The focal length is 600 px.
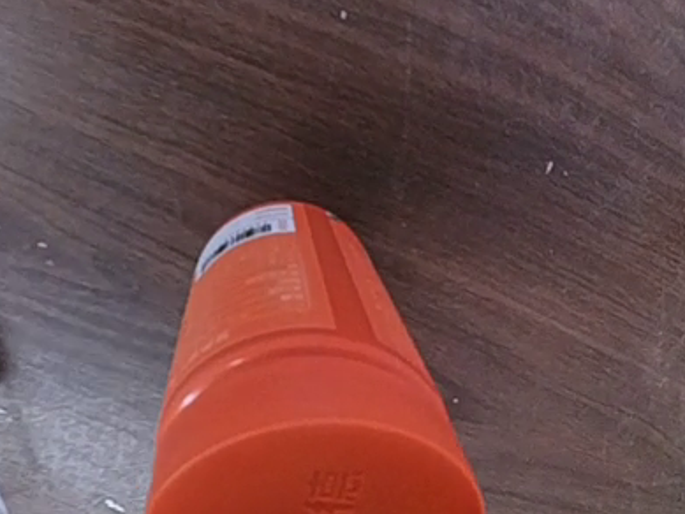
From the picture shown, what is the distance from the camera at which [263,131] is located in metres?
0.22

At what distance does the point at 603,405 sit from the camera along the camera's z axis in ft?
0.85

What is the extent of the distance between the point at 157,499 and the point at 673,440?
0.29m

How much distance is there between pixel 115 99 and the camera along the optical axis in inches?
8.30

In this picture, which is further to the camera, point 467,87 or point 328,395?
point 467,87

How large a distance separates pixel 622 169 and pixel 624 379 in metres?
0.10

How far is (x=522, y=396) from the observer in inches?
9.91

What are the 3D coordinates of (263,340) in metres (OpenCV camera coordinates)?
(-0.013, 0.014, 0.097)

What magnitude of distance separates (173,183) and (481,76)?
0.13m

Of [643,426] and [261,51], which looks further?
[643,426]

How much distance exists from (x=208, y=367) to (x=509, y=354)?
0.18 metres

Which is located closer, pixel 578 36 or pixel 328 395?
pixel 328 395

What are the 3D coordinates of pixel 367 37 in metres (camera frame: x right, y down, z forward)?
(0.010, -0.086, 0.226)

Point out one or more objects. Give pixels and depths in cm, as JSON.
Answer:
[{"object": "orange bottle", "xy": [298, 395], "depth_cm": 8.1}]

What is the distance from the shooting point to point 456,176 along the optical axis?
237 mm

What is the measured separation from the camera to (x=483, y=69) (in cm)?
23.5

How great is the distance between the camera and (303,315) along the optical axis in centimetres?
10.5

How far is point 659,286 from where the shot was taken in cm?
26.1
